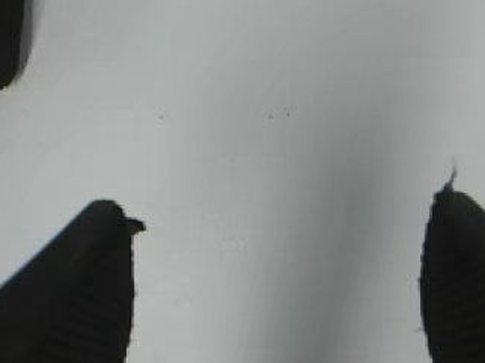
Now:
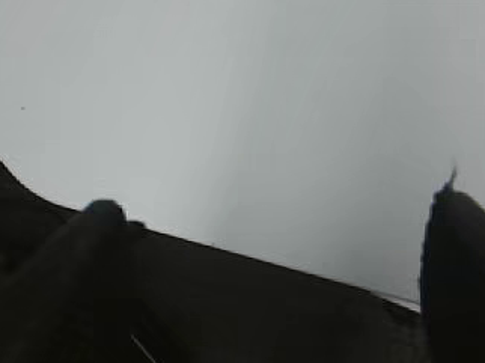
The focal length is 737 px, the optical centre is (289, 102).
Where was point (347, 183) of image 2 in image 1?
out of view
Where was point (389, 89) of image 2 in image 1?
out of view
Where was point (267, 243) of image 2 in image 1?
out of view
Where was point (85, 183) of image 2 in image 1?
out of view
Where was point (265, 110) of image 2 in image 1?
out of view
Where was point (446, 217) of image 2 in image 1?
on the gripper
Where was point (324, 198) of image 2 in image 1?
out of view
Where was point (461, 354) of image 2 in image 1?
on the gripper
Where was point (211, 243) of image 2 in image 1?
out of view
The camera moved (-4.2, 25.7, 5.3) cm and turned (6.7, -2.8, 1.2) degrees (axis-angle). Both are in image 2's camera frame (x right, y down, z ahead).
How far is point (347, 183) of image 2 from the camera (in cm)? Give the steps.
Match in image 1: out of view, so can't triangulate
Depth ~ 32.3 cm
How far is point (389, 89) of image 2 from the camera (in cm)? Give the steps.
Match in image 1: out of view, so can't triangulate
Depth ~ 33.2 cm
